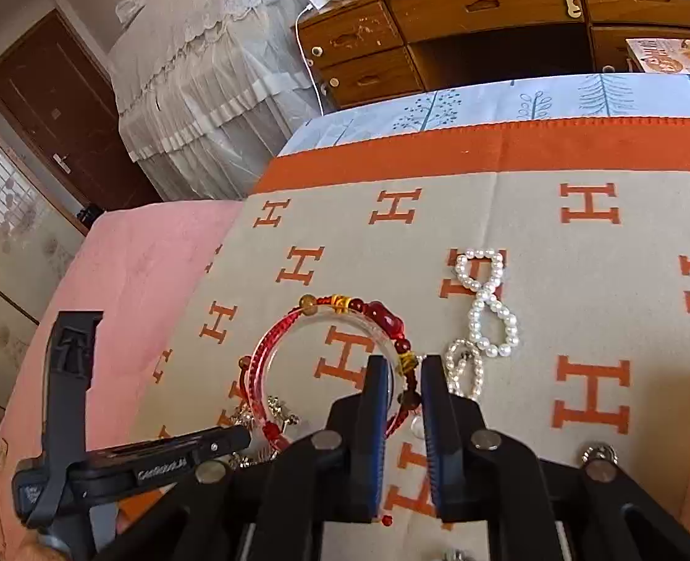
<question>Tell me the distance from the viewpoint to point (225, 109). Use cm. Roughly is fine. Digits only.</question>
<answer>130</answer>
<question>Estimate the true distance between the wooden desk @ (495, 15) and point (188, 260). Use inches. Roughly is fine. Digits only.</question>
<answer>36</answer>
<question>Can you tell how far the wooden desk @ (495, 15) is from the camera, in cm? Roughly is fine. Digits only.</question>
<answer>69</answer>
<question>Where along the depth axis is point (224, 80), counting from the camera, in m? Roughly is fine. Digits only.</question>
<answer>1.18</answer>
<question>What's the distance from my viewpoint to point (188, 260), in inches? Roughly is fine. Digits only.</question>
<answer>32</answer>
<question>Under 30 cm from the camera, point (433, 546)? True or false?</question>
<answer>true</answer>
